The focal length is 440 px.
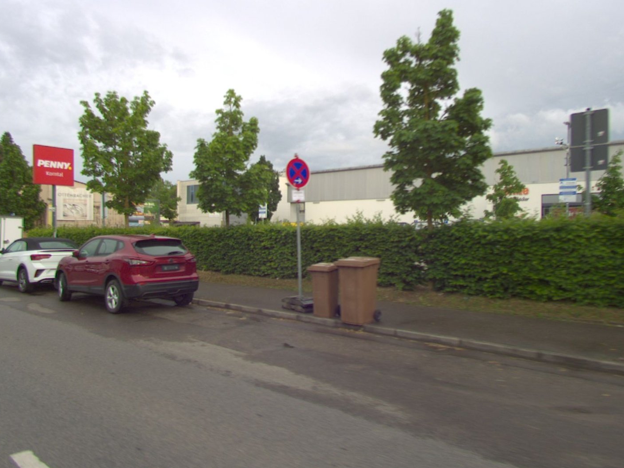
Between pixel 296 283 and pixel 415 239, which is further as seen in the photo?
pixel 296 283

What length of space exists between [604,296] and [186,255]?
7.89m

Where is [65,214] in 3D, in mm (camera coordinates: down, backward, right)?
(-1861, -42250, -24254)

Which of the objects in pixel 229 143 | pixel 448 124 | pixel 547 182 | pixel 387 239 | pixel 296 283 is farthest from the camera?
pixel 547 182

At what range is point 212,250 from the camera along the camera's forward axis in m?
14.4

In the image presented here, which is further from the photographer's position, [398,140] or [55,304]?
[55,304]

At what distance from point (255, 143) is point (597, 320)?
10654 mm

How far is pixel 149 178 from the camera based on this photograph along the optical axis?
60.6 feet

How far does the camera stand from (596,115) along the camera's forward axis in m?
8.17

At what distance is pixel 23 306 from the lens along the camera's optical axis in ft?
31.8

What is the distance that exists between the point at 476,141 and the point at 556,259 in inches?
105

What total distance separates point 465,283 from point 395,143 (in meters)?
3.39

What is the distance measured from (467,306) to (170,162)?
50.8 feet

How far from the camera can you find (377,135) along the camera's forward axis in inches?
401

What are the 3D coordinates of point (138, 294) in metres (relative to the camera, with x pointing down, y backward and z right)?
(1.16, -8.51, -3.41)

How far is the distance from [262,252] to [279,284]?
55.9 inches

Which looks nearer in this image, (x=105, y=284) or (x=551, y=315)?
(x=551, y=315)

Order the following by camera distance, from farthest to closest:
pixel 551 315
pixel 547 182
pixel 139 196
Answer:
1. pixel 547 182
2. pixel 139 196
3. pixel 551 315

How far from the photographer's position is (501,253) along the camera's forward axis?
8.77m

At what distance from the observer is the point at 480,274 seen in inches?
359

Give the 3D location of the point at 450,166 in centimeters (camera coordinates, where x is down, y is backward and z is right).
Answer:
(-139, -955, 295)

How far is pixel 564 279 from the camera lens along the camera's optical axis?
817cm

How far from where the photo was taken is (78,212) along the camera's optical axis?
4326 cm
